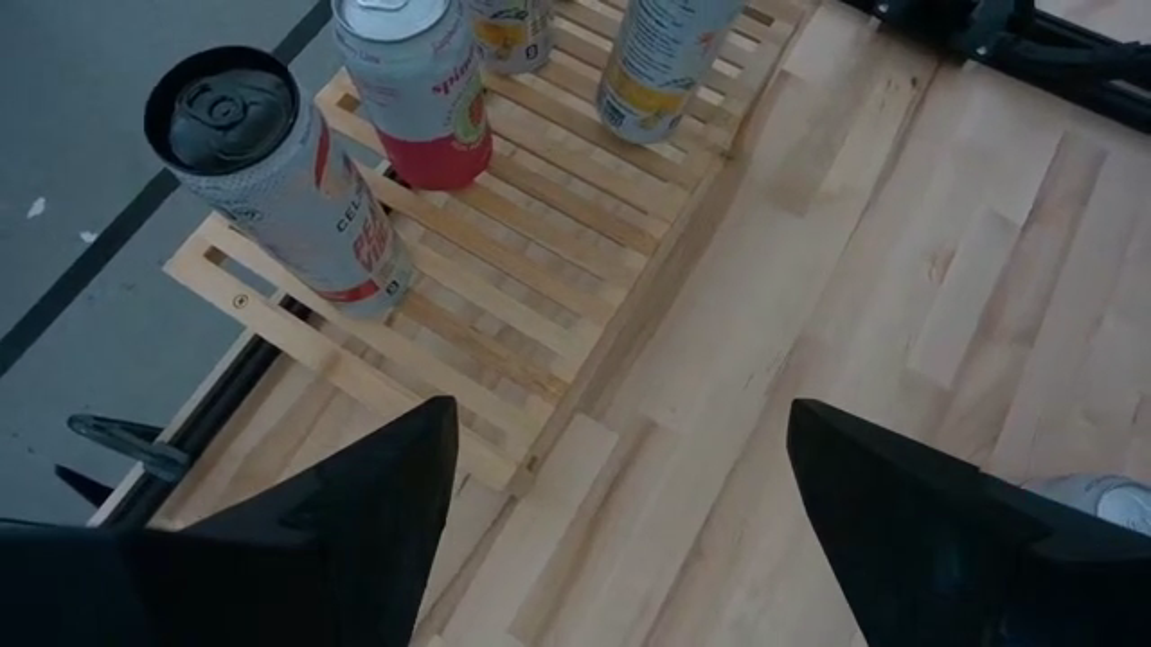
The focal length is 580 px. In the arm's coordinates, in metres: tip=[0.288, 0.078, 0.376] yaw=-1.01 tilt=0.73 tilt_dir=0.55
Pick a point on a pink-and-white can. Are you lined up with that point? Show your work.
Pink-and-white can: at (418, 90)
Going straight down, the gripper lands at: (586, 529)
Error right in the picture ~ -0.088 m
Error up in the picture ~ 0.189 m
Picture right, in the arm's axes = (cos(yaw), sin(yaw)) = (cos(-1.01), sin(-1.01)) = (0.532, -0.847)
Picture up, in the arm's axes = (-sin(yaw), cos(yaw)) = (0.847, 0.532)
Move = error right * picture right + error up * picture up = -0.088 * (0.532, -0.847) + 0.189 * (0.847, 0.532) = (0.113, 0.175) m
New position = tip + move = (0.288, 0.078) + (0.113, 0.175) = (0.401, 0.253) m
Length of the move = sqrt(0.113**2 + 0.175**2) = 0.208 m
Lined up (within 0.02 m)? 0.208 >= 0.02, so no
